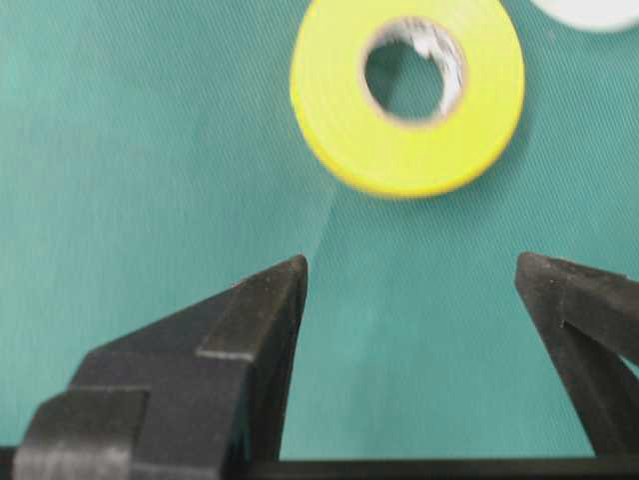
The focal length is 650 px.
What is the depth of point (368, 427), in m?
0.220
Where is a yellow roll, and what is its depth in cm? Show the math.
Location: (386, 155)
Endpoints: (292, 99), (523, 99)
Size in pixels = 523 - 292 = 231 px
Real size ~ 7.5 cm
Distance from the camera = focal length * real size / size in pixels = 650 * 7.5 / 231 = 21.1 cm
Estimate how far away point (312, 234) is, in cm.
21.9
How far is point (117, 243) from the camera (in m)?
0.210
